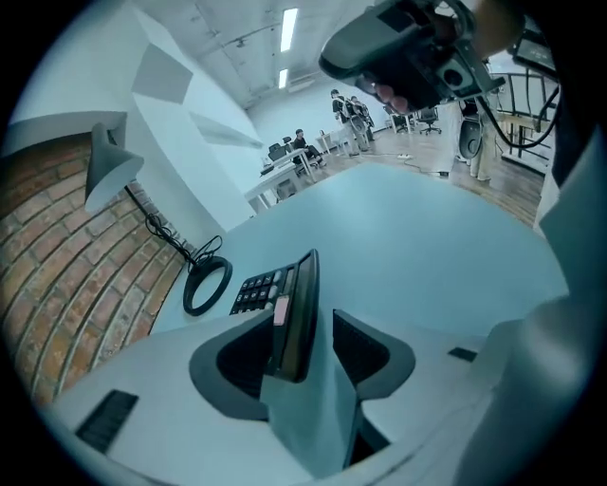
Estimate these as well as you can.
the point at (280, 181) depth estimate (mm) ... 1073
depth reading for the point at (216, 147) (mm) ... 1220
the point at (395, 230) depth (mm) ... 176
depth to the point at (421, 137) (mm) ... 2892
the point at (282, 309)/the point at (387, 206) closer to camera ... point at (282, 309)
distance camera to the point at (390, 140) (mm) ... 3411
